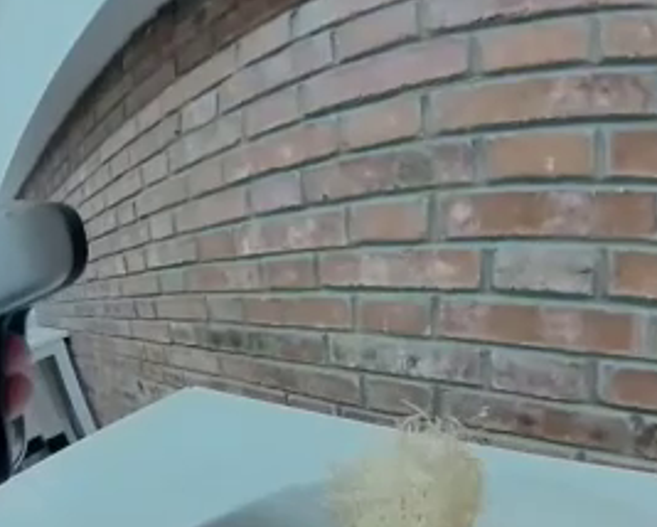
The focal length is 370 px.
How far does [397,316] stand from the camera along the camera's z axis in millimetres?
484

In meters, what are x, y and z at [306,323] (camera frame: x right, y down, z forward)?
(-0.036, 0.094, 0.594)

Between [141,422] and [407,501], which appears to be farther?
[141,422]

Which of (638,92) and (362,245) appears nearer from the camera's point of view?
(638,92)

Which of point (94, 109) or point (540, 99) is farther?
point (94, 109)

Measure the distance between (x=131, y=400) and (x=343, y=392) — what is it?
3.273 ft

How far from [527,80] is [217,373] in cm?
75.3

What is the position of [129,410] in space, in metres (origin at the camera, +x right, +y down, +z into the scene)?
(-0.748, 0.486, 1.250)

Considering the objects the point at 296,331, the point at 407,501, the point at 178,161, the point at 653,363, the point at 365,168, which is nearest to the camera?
the point at 407,501

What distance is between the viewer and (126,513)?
30.2cm

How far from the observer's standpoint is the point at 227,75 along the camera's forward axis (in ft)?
2.12

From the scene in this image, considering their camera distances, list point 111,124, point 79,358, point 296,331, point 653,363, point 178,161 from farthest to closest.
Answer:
1. point 79,358
2. point 111,124
3. point 178,161
4. point 296,331
5. point 653,363

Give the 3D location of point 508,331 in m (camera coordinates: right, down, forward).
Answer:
(0.203, 0.070, 0.389)

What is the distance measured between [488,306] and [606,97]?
254mm

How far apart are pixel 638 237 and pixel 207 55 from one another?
720 mm

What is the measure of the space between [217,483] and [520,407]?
14.08 inches

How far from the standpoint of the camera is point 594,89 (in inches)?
12.42

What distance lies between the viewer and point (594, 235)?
32.5 centimetres

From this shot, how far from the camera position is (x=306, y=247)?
1.879 ft

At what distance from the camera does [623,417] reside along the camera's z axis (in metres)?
0.30

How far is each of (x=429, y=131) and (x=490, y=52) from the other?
109 millimetres

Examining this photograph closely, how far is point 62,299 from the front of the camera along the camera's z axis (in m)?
1.54

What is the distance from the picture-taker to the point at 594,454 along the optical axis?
325mm
